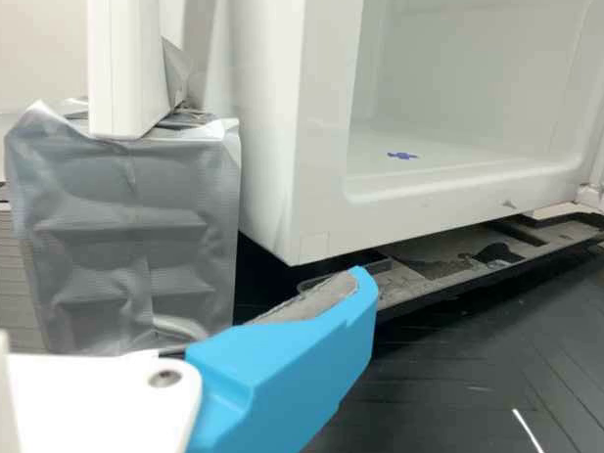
At what distance from the camera does the point at (3, 300) appear (inches)? Leave out the unit.
=> 10.4
Can you tell how far the point at (482, 407) is from the camera (inches)? Leave out the unit.
=> 7.7
I want to know how far the point at (579, 187) is from the camera. (Unit: inches) Leave out the unit.
=> 15.0
The point at (277, 37) vs the point at (539, 313), which is nearer the lens?
=> point at (277, 37)
